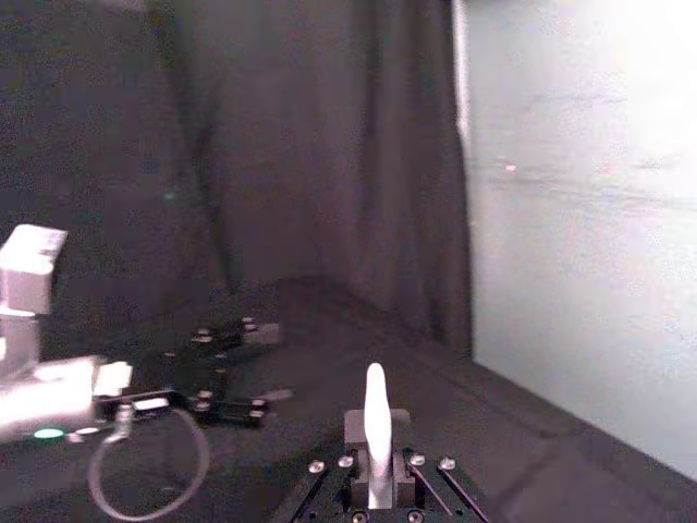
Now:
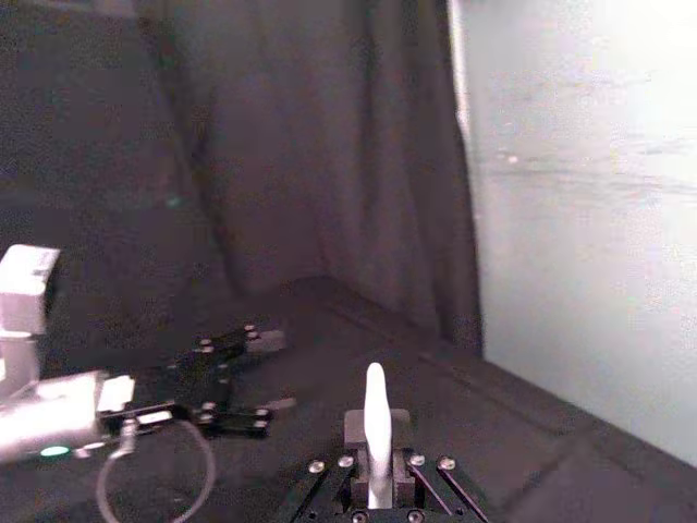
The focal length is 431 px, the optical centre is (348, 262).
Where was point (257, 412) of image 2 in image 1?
[254, 402]
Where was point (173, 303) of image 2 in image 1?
[168, 295]
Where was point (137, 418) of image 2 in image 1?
[133, 404]
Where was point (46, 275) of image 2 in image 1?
[54, 255]
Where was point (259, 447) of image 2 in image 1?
[254, 437]
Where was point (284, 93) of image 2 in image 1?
[288, 91]
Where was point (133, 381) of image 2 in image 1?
[130, 367]
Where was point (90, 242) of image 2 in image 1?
[88, 230]
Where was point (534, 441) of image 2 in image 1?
[522, 442]
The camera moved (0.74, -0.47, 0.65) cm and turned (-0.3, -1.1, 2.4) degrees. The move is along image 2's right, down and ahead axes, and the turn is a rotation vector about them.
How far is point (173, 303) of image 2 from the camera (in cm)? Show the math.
Match in image 1: (168, 295)
Lens distortion: small
Corrected for the turn = (168, 295) rotated by (0.3, 1.1, -2.4) degrees = (179, 300)
Parallax in x = 179 - 173 = 6 px, too small to triangulate
Depth by eye ≈ 78.9 cm
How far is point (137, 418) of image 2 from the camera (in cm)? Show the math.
Match in image 1: (133, 404)
Lens distortion: small
Corrected for the turn = (133, 404) rotated by (0.3, 1.1, -2.4) degrees = (150, 409)
Parallax in x = 150 - 137 = 13 px
Pixels from centre = 150 - 348 = -198 px
Depth = (focal length * move right - pixels from centre * move ahead) / parallax = (431 * 0.74 - (-198) * 0.65) / 13 = (318.94 - (-128.7)) / 13 = 447.64 / 13 = 34.4 cm
